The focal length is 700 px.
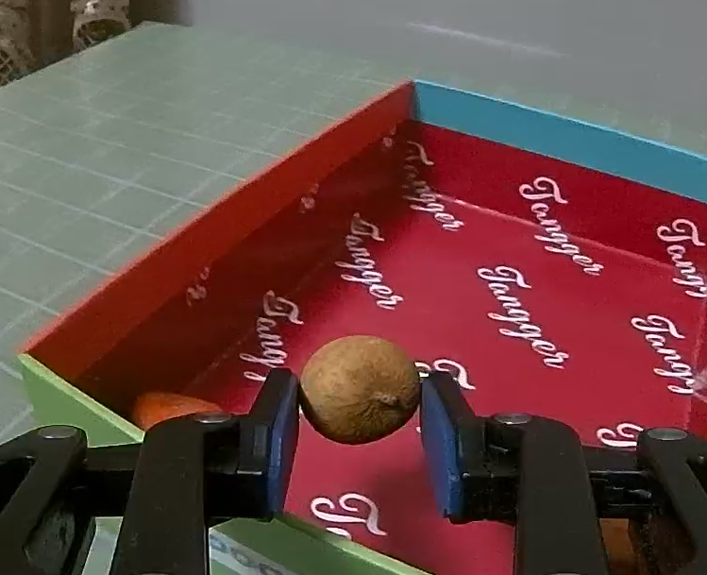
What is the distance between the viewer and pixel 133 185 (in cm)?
36.5

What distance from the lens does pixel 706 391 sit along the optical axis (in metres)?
0.222

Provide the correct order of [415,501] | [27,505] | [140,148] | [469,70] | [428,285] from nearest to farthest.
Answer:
[27,505] < [415,501] < [428,285] < [140,148] < [469,70]

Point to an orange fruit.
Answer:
(173,404)

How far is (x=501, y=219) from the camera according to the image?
1.147ft

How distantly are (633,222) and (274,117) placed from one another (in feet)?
0.784

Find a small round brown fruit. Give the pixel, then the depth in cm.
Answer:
[359, 388], 14.8 cm

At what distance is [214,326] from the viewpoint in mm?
248

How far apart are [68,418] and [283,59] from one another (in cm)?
44.2

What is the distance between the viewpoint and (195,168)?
0.383 meters

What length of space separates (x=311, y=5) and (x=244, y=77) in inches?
6.34

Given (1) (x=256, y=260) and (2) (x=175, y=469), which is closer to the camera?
(2) (x=175, y=469)

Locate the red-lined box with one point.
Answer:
(579,143)

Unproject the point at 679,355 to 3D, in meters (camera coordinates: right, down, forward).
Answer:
(0.132, 0.030, 0.266)

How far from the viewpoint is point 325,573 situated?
0.137 metres

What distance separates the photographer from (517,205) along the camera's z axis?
34.6cm

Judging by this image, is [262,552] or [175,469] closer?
[175,469]

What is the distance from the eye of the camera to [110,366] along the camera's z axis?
0.659 ft

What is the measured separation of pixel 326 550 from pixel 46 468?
64 mm

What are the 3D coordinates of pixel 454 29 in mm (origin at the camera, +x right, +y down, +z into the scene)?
(87, -220, 574)
